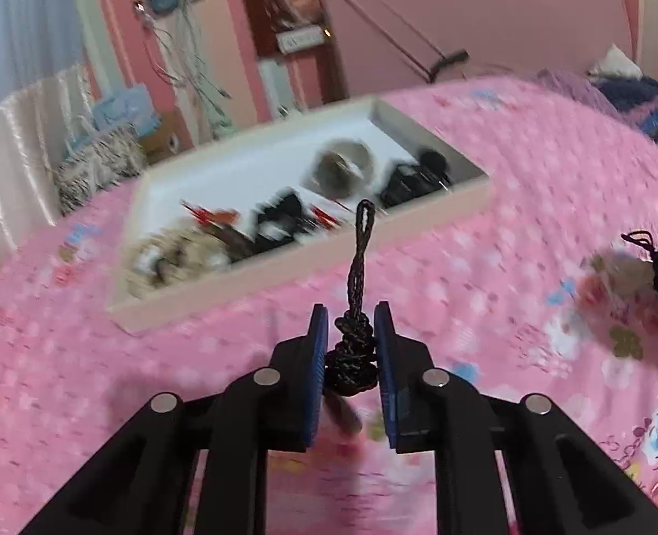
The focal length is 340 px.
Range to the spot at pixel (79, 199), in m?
The spot at pixel (79, 199) sits about 0.588 m away.
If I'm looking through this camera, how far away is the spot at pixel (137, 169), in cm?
About 65.6 cm.
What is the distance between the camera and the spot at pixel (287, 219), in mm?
Approximately 290 mm.
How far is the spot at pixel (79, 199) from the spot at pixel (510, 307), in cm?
About 80.0 cm apart.
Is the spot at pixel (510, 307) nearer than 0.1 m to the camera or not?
no
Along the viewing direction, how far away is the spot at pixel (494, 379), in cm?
The camera is 17.0 cm from the spot at pixel (494, 379).
